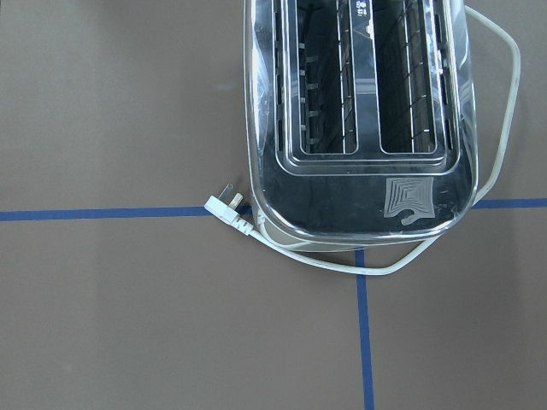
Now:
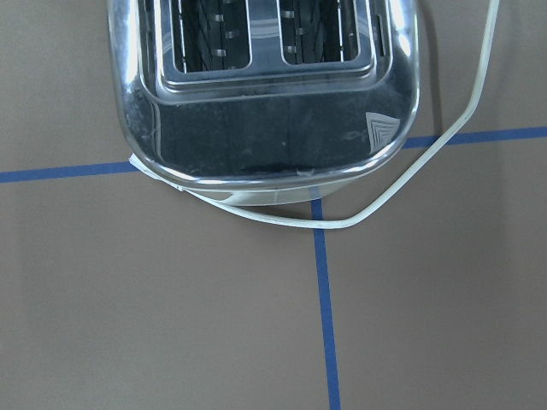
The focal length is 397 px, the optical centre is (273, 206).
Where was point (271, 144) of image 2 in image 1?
[371, 211]
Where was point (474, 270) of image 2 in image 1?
[492, 317]
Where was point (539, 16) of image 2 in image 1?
[544, 109]
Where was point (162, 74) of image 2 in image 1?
[291, 153]
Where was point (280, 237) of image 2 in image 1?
[328, 280]
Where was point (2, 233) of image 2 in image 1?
[83, 263]
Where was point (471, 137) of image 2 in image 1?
[490, 203]
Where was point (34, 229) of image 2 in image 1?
[112, 261]
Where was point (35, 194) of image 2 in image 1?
[115, 230]
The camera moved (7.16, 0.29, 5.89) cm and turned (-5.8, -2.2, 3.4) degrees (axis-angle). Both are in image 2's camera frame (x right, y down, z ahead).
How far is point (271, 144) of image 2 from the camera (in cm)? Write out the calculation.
In image 1: (371, 211)
Lens distortion: small
With the camera's turn undone = (371, 211) rotated by (5.8, 2.2, -3.4) degrees = (387, 164)
Parallax in x = 387 - 271 = 116 px
Pixels from centre = 387 - 273 = 114 px
Depth = (focal length * move right - pixels from centre * move ahead) / parallax = (397 * 7.16 - 114 * 5.89) / 116 = (2842.52 - 671.46) / 116 = 2171.06 / 116 = 18.7 cm
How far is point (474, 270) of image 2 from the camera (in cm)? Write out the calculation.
In image 1: (492, 317)
Lens distortion: small
With the camera's turn undone = (492, 317) rotated by (5.8, 2.2, -3.4) degrees = (512, 263)
Parallax in x = 512 - 474 = 38 px
Pixels from centre = 512 - 273 = 239 px
Depth = (focal length * move right - pixels from centre * move ahead) / parallax = (397 * 7.16 - 239 * 5.89) / 38 = (2842.52 - 1407.71) / 38 = 1434.81 / 38 = 37.8 cm
